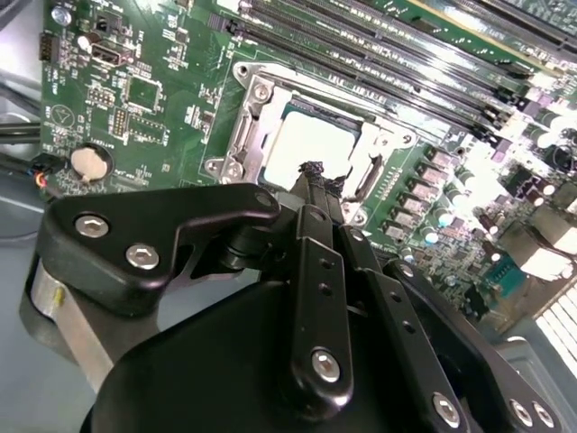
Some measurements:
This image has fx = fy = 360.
[INFO] point (68, 335) or point (236, 33) nearer camera: point (68, 335)
[INFO] the flat silver-grey square at (301, 142) camera distance (inches): 7.4
[INFO] point (520, 182) behind point (336, 305) (depth) (inches): 4.7
[INFO] point (105, 91) rearward offset from point (198, 353) (inches): 4.9
[INFO] range to point (266, 145) (inches): 7.6
